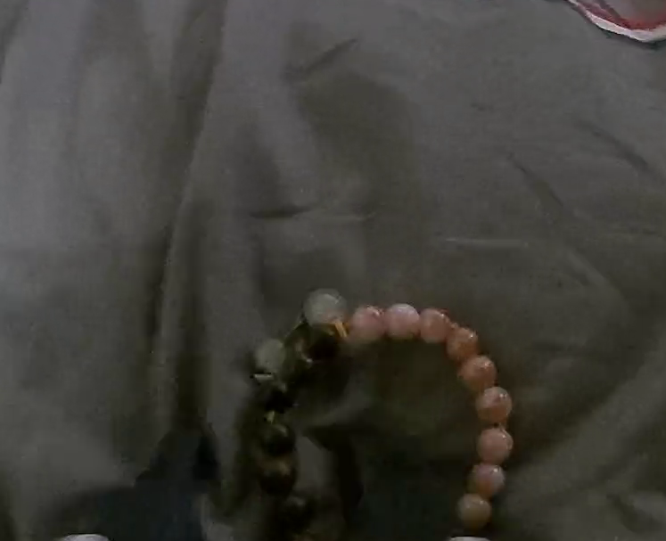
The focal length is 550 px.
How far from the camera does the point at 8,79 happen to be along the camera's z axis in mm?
188

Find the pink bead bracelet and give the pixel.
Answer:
[494, 405]

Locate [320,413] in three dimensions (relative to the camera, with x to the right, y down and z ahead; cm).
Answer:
(-0.2, 3.0, 11.6)

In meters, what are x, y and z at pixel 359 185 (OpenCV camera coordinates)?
(0.007, -0.022, 0.143)

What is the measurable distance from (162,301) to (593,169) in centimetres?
12.1

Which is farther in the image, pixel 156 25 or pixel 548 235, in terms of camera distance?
pixel 156 25

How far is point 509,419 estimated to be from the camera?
0.11 metres

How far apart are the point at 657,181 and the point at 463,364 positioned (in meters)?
0.08

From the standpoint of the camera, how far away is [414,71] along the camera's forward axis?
16.4 centimetres

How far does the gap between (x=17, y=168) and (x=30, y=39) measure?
0.292 feet

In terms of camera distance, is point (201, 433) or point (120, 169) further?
point (120, 169)

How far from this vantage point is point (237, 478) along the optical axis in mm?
108

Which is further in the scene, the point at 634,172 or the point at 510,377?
the point at 634,172

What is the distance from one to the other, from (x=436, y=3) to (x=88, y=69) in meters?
0.14

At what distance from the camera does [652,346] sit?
4.55 inches

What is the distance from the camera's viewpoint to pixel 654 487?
9.6 cm

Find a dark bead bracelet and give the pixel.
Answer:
(291, 451)

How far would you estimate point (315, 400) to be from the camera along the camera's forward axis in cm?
11.7

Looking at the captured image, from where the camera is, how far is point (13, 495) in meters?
0.10
